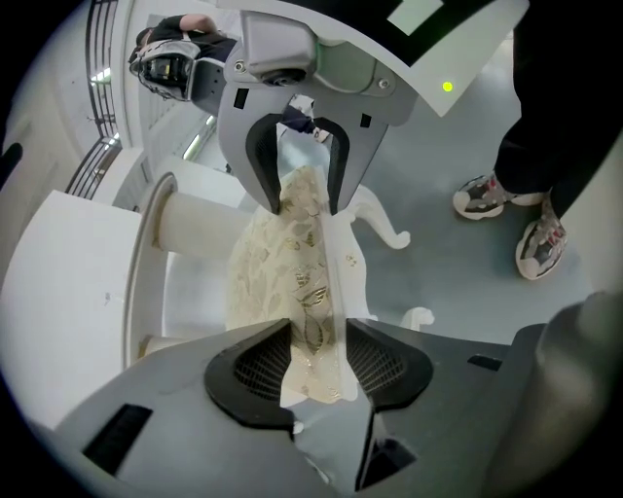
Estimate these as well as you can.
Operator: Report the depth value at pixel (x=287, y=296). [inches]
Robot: I'd say 4.7 in.
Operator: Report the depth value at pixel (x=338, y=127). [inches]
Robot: I'd say 2.7 in.
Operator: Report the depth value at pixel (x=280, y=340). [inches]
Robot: I'd say 3.7 in.
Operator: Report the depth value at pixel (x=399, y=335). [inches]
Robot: I'd say 2.7 in.
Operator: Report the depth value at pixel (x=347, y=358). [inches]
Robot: I'd say 4.0 in.
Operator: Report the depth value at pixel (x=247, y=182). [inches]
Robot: I'd say 3.9 in.
